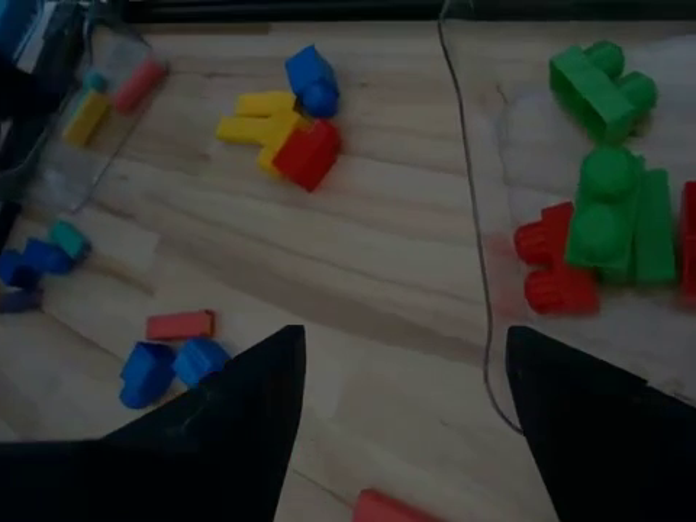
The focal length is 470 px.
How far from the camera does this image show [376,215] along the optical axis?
0.385 metres

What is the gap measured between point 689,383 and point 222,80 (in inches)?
19.70

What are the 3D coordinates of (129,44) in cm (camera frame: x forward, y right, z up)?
(63.3, -28.9, 28.7)

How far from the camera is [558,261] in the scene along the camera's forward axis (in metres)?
0.275

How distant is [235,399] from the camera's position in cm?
6.9

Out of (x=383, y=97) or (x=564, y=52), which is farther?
(x=383, y=97)

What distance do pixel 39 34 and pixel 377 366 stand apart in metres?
0.741

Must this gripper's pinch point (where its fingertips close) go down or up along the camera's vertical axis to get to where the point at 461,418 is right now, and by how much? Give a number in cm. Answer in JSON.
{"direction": "down", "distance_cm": 8.7}

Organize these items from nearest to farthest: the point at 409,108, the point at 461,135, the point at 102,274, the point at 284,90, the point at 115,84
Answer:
1. the point at 461,135
2. the point at 409,108
3. the point at 284,90
4. the point at 102,274
5. the point at 115,84

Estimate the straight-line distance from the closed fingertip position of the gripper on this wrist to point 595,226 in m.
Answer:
0.176

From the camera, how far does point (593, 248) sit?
241mm

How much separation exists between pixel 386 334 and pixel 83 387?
362mm

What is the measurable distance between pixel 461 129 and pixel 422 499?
271 millimetres

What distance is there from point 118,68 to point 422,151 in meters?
0.474

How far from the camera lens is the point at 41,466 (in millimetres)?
36

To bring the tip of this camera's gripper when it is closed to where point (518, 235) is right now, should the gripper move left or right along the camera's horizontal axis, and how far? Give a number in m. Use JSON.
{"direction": "right", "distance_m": 0.096}

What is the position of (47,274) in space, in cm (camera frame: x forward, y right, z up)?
(60.1, -37.6, -1.7)

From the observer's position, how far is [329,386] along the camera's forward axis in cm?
37.0

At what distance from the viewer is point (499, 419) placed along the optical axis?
303mm

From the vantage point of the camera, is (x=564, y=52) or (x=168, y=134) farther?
(x=168, y=134)

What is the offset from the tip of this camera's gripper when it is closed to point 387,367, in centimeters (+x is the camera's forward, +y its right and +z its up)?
(24.1, 1.5, -6.0)

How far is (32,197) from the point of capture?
663mm

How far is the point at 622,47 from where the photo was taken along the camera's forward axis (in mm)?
319

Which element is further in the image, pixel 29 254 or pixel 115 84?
pixel 115 84

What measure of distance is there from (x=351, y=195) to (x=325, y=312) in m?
0.101

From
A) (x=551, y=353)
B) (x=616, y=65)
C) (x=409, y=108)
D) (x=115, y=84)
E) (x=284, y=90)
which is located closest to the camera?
(x=551, y=353)

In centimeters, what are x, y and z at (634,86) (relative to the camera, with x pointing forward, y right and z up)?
(28.4, 17.8, 10.8)
